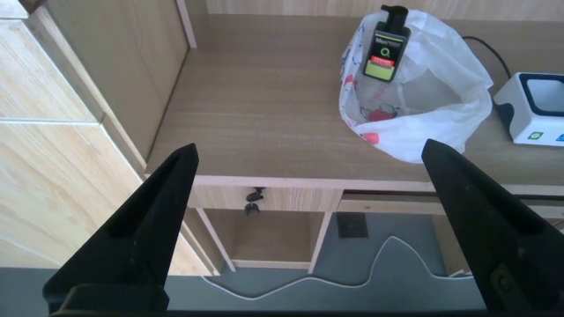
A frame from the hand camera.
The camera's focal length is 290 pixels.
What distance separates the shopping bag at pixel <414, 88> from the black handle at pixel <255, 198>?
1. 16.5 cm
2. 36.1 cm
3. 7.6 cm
2
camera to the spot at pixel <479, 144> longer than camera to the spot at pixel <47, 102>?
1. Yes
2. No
1
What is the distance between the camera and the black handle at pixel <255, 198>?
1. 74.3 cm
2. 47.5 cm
2
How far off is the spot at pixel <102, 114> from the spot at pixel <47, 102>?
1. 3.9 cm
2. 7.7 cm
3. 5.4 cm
3
